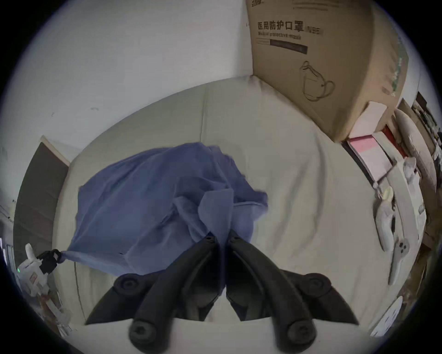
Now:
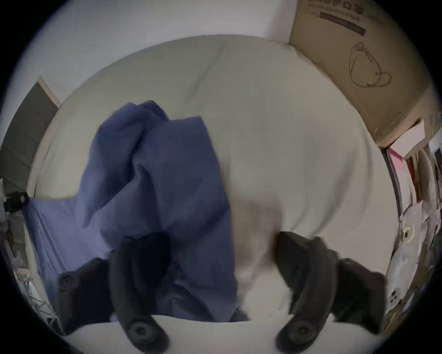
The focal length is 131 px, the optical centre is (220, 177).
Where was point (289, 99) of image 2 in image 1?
[253, 146]
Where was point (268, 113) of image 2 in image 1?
[241, 162]
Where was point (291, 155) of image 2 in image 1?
[256, 183]
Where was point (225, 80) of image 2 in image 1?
[213, 145]
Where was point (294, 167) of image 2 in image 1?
[259, 189]
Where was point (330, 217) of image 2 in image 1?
[287, 207]
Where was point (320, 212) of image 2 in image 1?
[279, 206]
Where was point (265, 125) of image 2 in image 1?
[240, 171]
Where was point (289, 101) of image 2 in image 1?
[253, 147]
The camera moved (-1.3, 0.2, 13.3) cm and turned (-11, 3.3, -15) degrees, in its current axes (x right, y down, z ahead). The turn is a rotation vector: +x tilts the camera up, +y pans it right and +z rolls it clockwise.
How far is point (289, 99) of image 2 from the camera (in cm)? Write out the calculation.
Match in image 1: (253, 146)
Lens distortion: too large to triangulate
Depth by eye ≈ 14.6 cm
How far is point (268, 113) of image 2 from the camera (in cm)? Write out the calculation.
Match in image 1: (241, 162)
Lens distortion: too large to triangulate
Depth by eye ≈ 13.3 cm
